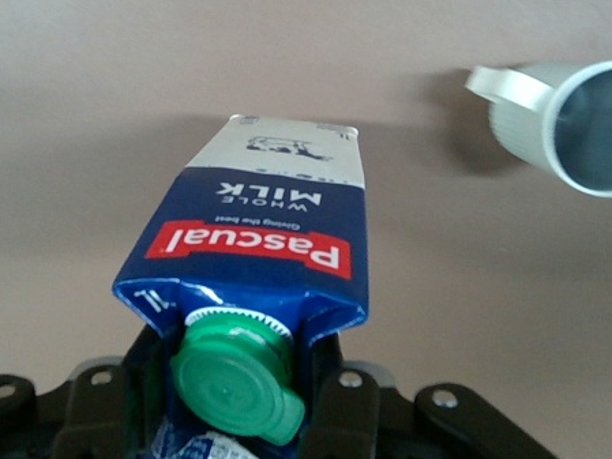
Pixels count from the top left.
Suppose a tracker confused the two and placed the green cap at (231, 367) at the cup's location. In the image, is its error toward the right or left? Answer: right
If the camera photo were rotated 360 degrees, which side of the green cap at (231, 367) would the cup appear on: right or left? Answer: right
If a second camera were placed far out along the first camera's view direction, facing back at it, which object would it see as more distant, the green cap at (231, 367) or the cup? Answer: the green cap
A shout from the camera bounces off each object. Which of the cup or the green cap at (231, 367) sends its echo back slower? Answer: the cup
